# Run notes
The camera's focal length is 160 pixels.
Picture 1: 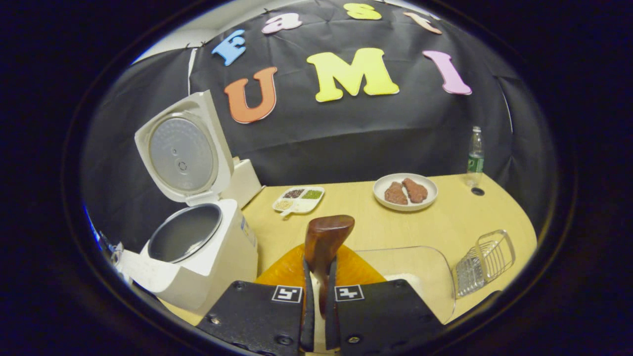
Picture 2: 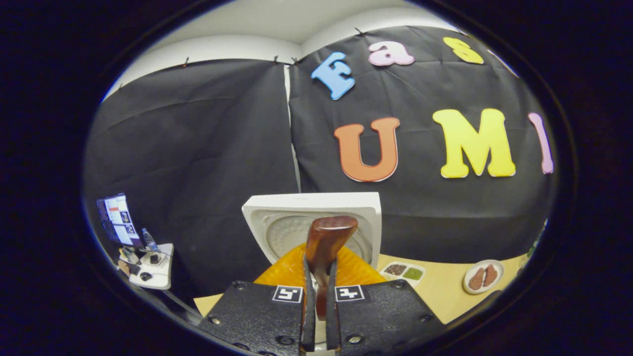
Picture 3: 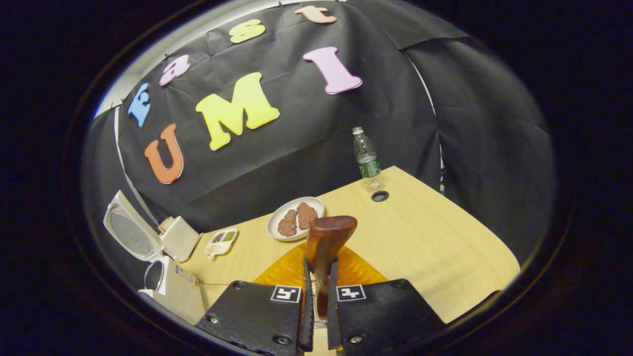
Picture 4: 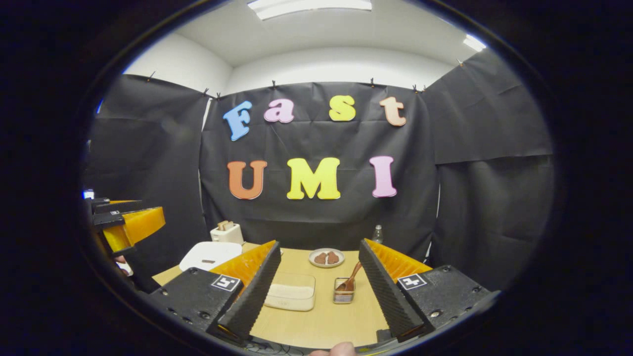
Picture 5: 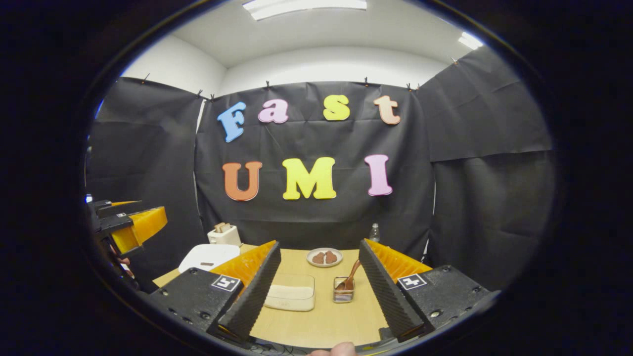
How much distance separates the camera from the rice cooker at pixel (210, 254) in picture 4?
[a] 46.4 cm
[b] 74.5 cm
a
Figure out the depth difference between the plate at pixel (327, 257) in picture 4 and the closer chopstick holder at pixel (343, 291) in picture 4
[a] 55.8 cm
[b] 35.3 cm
b
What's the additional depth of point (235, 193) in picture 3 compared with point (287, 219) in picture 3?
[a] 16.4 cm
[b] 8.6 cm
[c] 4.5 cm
a
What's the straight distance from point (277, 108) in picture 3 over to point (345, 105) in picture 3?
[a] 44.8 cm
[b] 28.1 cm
b
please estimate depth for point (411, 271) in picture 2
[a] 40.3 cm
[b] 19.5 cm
a
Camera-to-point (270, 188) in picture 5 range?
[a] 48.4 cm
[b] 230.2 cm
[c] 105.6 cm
c
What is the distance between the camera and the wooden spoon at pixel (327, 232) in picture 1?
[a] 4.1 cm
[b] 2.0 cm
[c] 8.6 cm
c
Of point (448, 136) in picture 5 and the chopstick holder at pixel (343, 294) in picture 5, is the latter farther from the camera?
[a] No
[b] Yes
a
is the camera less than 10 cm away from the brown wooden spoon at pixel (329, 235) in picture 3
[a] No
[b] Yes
b
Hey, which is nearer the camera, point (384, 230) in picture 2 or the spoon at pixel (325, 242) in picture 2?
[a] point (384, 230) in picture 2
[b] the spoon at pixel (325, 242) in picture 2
b
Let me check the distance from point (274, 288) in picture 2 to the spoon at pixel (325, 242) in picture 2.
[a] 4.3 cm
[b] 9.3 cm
a
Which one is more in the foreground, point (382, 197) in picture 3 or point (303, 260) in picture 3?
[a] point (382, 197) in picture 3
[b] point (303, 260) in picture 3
b
